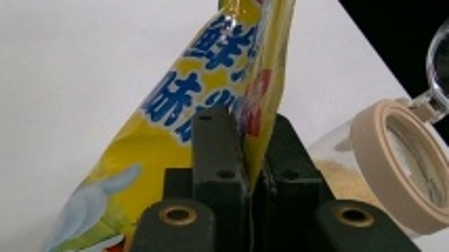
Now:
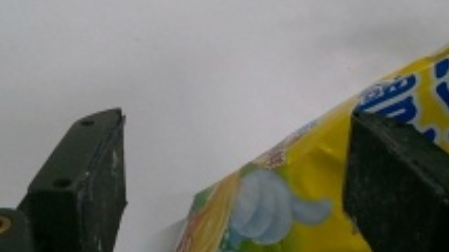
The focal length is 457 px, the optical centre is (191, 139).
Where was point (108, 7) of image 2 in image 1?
out of view
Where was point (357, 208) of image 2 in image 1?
on the gripper
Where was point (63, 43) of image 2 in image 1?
out of view
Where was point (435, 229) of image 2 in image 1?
on the gripper
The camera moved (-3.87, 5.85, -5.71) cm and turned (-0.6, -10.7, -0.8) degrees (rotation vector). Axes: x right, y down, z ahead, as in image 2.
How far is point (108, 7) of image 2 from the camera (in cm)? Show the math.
Match in image 1: out of view, so can't triangulate
Estimated depth ≈ 26.9 cm
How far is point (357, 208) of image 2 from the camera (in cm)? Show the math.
Match in image 1: it moves with the camera, so can't triangulate
Estimated depth ≈ 9.7 cm
